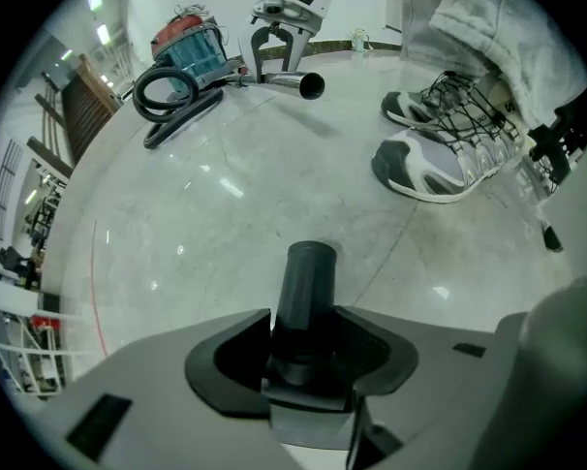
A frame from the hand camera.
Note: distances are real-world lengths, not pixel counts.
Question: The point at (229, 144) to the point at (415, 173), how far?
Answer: around 306 mm

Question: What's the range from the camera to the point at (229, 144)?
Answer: around 249 mm

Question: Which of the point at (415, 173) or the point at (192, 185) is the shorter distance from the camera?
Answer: the point at (415, 173)

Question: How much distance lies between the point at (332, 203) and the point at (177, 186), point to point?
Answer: around 286 mm

